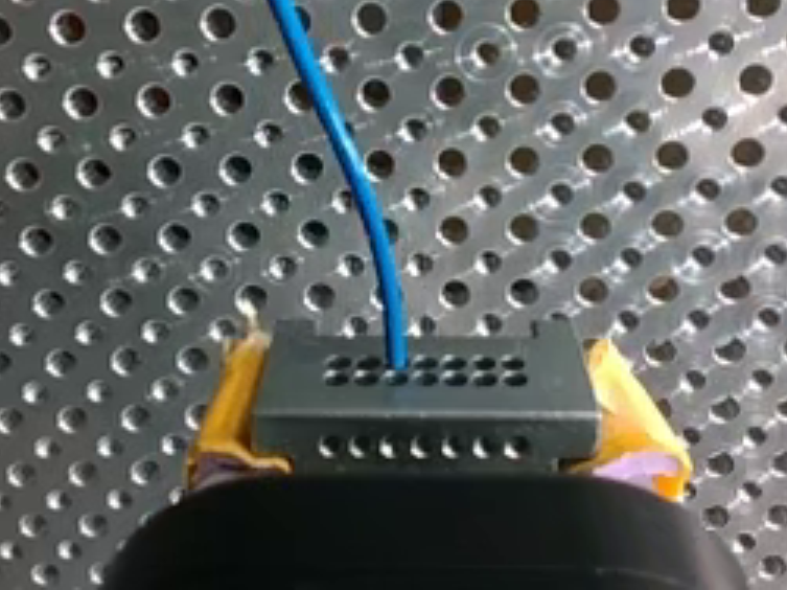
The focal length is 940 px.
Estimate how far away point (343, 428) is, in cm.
12.1
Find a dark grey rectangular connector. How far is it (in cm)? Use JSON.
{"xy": [487, 406], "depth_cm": 12.0}
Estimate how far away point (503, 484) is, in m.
0.091
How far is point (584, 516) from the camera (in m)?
0.087
